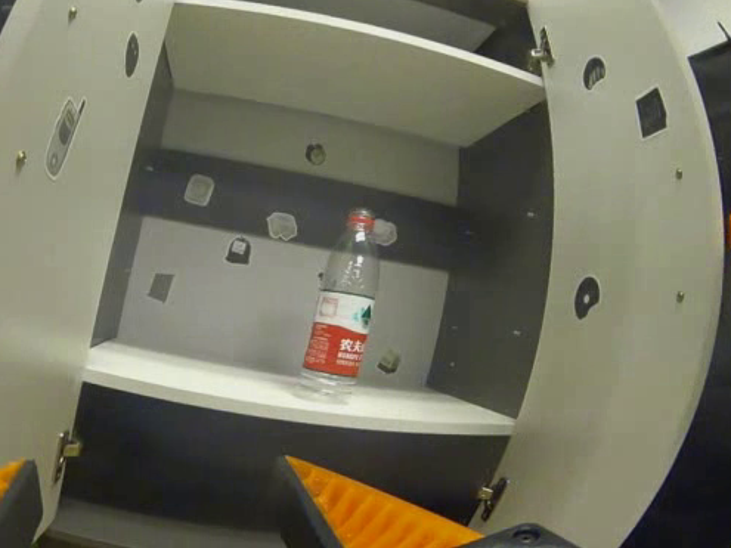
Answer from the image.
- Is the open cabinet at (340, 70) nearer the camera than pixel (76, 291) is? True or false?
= False
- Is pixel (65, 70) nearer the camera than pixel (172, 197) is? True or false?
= True
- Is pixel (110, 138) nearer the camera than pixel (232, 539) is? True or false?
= True
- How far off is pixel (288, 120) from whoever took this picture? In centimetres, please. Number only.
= 70.6
